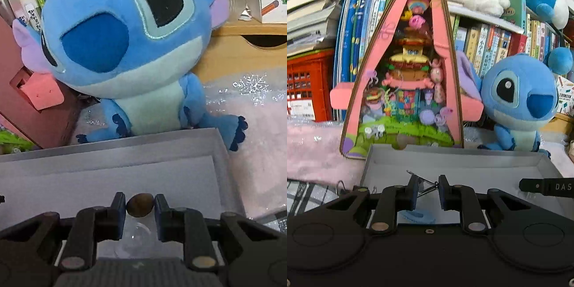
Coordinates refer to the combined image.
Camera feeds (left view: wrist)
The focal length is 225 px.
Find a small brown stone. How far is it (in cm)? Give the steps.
Pixel: (140, 205)
Edge pixels: (140, 193), (140, 217)
Size in pixels = 217 − 193 = 24 px
True size ≈ 1.9 cm
Depth = focal length × true size ÷ size in pixels = 225 × 1.9 ÷ 24 = 17.8 cm
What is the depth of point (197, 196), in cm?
17.4
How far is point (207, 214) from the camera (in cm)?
16.1
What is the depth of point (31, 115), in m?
0.22
